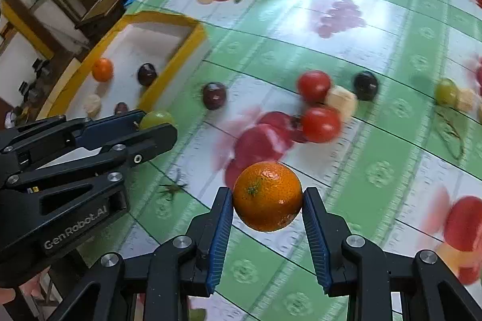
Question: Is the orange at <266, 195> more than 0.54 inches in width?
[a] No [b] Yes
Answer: b

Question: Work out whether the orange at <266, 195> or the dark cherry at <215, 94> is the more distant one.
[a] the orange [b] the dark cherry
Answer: b

